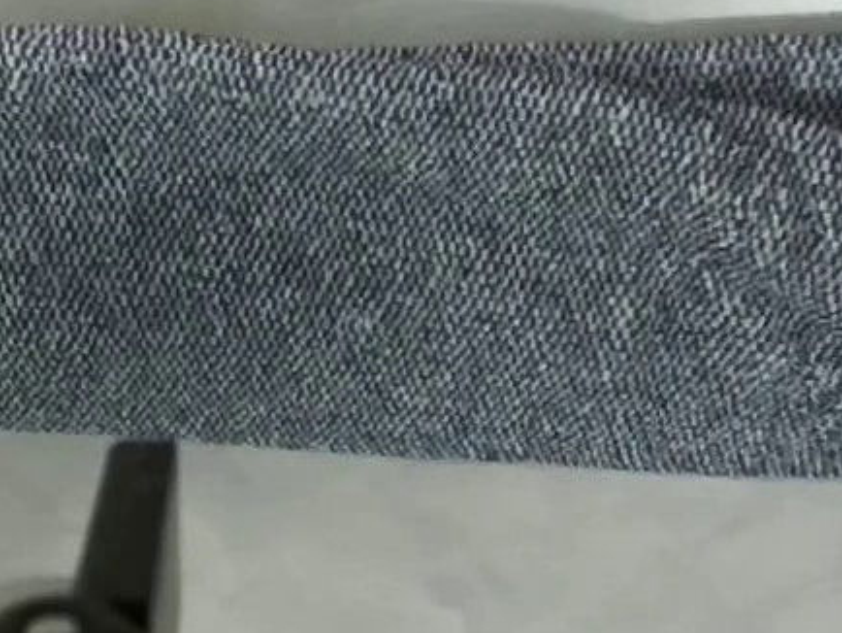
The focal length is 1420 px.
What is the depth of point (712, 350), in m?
0.414
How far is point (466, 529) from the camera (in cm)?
50.0
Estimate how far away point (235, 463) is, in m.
0.497
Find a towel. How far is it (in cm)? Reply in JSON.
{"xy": [742, 255], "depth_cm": 38.6}
